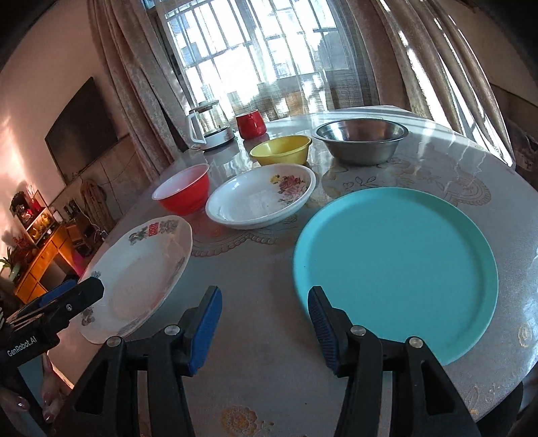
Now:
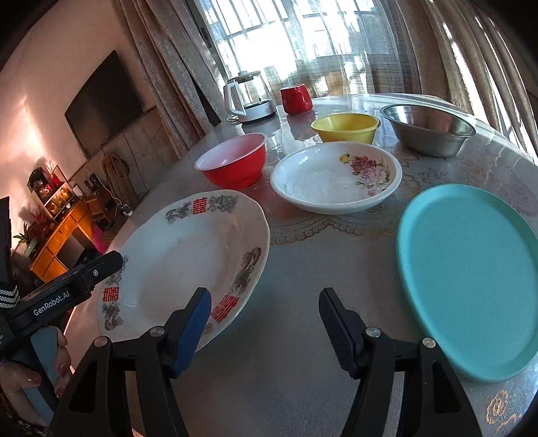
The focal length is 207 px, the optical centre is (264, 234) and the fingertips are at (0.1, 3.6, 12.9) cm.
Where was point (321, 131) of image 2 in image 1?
[257, 157]
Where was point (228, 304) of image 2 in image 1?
[153, 305]
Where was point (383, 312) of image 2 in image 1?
[281, 307]
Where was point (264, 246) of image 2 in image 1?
[186, 257]
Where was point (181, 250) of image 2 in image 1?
[139, 265]
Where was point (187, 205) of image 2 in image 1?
[144, 229]
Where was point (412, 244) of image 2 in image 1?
[313, 248]
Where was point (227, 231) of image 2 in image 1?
[170, 248]
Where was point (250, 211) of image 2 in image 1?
[184, 232]
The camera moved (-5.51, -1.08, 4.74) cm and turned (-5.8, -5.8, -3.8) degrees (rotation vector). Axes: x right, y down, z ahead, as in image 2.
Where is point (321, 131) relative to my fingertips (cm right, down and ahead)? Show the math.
In image 1: (257, 157)
Lens distortion: too large to triangulate
Depth: about 27.0 cm
Right of the camera: about 8.4 cm
Down from the camera: about -15.2 cm
From the fingertips = (right, down, depth) - fingertips = (8.4, -15.2, 27.0) - (0.1, 3.6, 12.9) = (8.3, -18.8, 14.1) cm
If I closed now, would that point be between the fingertips? no
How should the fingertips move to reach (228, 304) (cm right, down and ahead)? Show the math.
In image 1: (153, 305)
Lens distortion: too large to triangulate
Depth: about 12.4 cm
Right of the camera: about -2.3 cm
Down from the camera: about 4.4 cm
From the fingertips = (right, down, depth) - fingertips = (-2.3, 4.4, 12.4) - (0.1, 3.6, 12.9) = (-2.4, 0.8, -0.5) cm
If I closed now, would that point be between the fingertips? maybe
